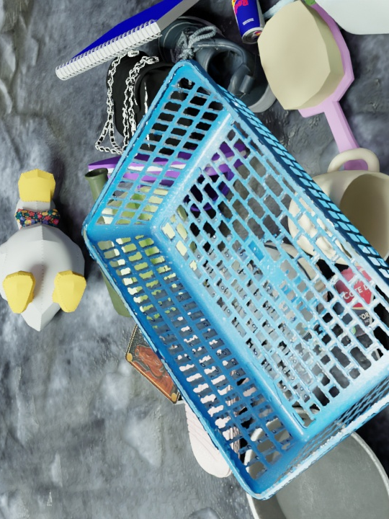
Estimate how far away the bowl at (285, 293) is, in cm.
74.7
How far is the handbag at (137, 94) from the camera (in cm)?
88.4
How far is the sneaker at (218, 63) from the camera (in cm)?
85.8
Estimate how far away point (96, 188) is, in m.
0.859
